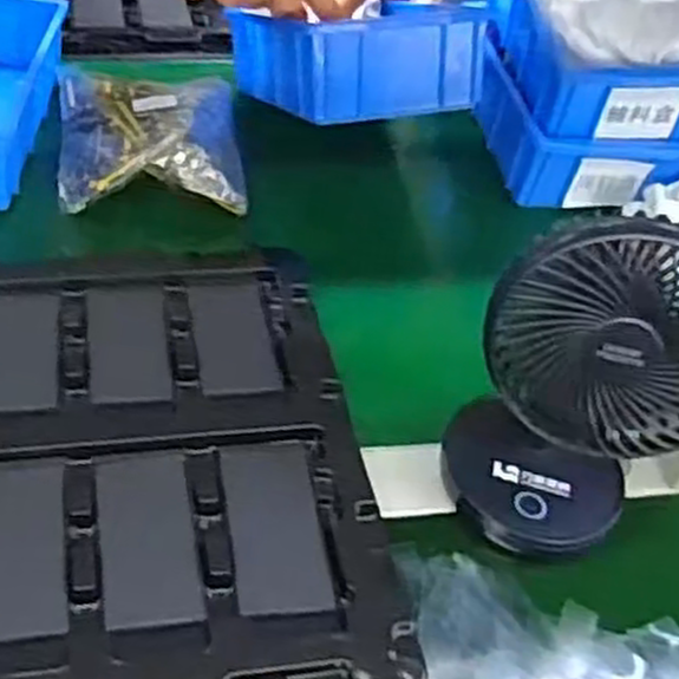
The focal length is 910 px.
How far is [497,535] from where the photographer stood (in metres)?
0.47

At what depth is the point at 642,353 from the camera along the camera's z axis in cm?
37.5

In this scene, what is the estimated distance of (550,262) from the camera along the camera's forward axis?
36.4 cm

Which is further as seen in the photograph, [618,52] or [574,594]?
[618,52]

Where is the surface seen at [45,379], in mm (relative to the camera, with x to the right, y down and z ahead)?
(-155, 21, 470)

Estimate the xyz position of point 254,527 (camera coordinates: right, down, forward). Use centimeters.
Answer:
(-4.1, 8.8, 43.4)

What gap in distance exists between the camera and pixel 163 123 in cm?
60.8

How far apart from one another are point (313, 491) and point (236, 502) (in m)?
0.04

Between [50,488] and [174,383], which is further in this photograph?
[174,383]

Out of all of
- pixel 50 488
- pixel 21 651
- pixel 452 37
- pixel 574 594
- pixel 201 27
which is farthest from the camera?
pixel 201 27

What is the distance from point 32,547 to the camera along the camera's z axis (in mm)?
406

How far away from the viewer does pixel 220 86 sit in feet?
2.27

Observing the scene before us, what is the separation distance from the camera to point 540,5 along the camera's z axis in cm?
65.8

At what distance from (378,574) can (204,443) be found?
10.6 cm

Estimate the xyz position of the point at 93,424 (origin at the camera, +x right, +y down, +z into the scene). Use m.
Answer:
(-0.125, 0.043, 0.457)

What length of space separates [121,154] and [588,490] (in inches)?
14.05

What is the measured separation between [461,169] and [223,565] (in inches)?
19.37

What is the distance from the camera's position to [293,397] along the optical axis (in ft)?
1.60

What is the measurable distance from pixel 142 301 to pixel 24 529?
157 mm

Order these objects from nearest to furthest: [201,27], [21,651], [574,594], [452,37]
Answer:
[21,651]
[574,594]
[452,37]
[201,27]

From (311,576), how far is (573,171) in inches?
14.71

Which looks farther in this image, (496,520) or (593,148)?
(593,148)

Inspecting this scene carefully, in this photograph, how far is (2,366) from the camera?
1.545 ft
